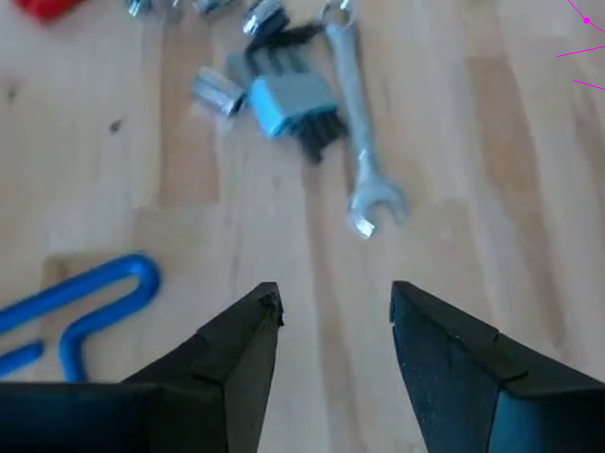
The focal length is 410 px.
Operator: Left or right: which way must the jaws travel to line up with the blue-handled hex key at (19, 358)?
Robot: Left, I think.
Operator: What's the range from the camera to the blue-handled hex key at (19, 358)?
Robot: Somewhere near 7.1 in.
